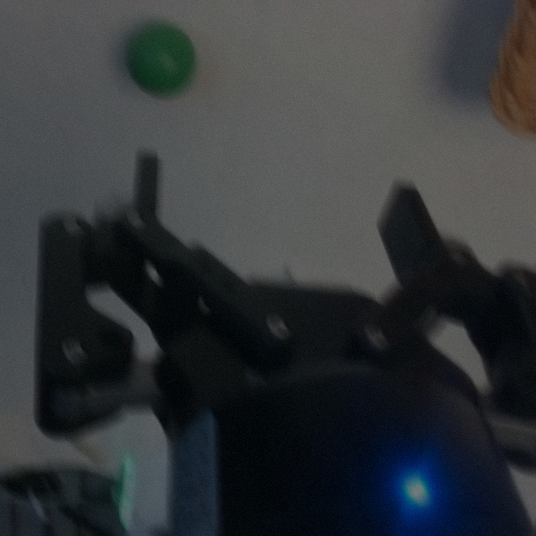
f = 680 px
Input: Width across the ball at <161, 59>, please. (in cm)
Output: Around 4.3 cm.
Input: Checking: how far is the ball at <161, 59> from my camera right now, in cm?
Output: Around 40.9 cm.
